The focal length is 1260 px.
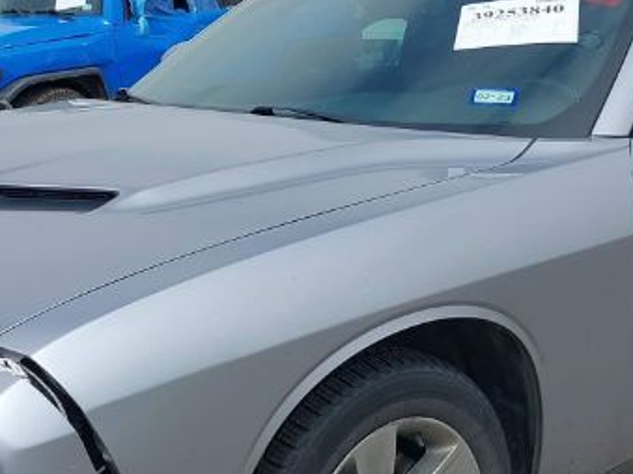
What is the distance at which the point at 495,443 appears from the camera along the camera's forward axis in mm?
2479

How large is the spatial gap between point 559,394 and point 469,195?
47 cm

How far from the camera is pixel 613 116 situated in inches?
112

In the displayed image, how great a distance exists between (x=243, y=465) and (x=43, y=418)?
37 centimetres

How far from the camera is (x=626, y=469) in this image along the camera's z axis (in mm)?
2949

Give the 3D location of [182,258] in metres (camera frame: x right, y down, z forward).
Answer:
(-0.22, 0.04, 2.05)

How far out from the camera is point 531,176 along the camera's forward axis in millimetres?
2592

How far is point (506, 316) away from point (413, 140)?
55cm

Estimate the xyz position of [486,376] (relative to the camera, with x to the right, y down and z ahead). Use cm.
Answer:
(35, 29, 260)

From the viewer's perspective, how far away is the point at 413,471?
7.82ft

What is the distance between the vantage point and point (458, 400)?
7.75ft

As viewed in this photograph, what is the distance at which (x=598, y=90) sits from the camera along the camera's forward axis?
9.56 ft

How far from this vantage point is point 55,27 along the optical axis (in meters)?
8.89

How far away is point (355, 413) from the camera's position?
2144 mm

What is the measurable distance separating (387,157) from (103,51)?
256 inches

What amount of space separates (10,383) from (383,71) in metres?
1.68

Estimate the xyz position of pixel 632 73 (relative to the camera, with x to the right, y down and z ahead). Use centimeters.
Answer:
(73, -38, 294)
